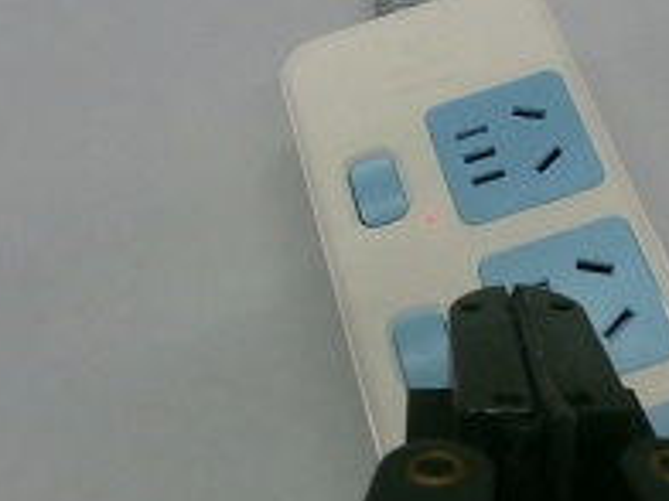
I'd like to know the distance between the spot at (x=459, y=158) and the spot at (x=527, y=390). (in m) A rough figure will do. Return JSON. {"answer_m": 0.10}
I'd like to know the distance between the spot at (x=390, y=223) and the spot at (x=278, y=318). (in m) A rough figure will do. Return JSON. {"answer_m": 0.05}
I'd like to know the distance between the spot at (x=667, y=414) and the spot at (x=281, y=175). (in m) A rough figure will do. Return JSON. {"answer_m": 0.13}
